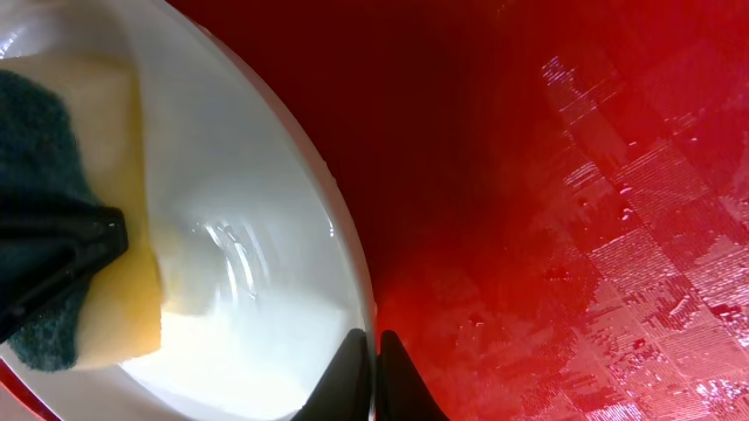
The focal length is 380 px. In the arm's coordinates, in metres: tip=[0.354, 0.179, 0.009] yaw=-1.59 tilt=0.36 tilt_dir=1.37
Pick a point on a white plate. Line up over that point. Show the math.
White plate: pixel (246, 199)
Where the gripper would land: (389, 313)
Offset right in the image ≈ -0.045 m
Offset up in the image ≈ 0.030 m
Image right, in the arm's axes = (cos(yaw), sin(yaw)) = (cos(-1.59), sin(-1.59)) = (-0.019, -1.000)
Image up, in the arm's axes = (-sin(yaw), cos(yaw)) = (1.000, -0.019)
Move = offset right × image right + offset up × image up = -0.045 × (-0.019, -1.000) + 0.030 × (1.000, -0.019) = (0.031, 0.044) m
Goal = tip + move = (0.354, 0.179) + (0.031, 0.044) = (0.385, 0.223) m
Distance to move = √(0.031² + 0.044²) = 0.054 m
Lined up to begin with (within 0.02 m)? 0.054 ≥ 0.02, so no
